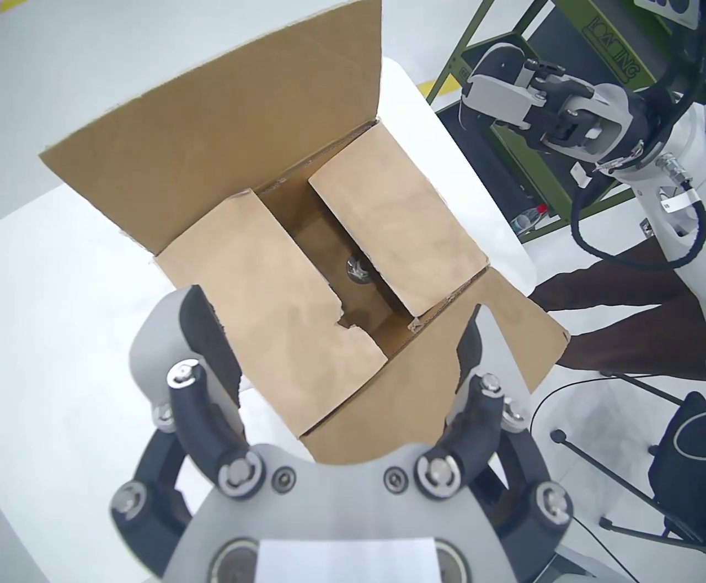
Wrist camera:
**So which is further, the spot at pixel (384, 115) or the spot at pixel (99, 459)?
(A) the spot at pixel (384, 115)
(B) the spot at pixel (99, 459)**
(A)

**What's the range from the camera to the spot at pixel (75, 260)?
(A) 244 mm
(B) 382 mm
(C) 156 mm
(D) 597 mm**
(B)

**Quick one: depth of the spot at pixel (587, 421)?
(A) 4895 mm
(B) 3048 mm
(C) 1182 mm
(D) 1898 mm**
(C)

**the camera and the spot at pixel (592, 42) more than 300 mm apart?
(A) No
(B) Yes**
(B)

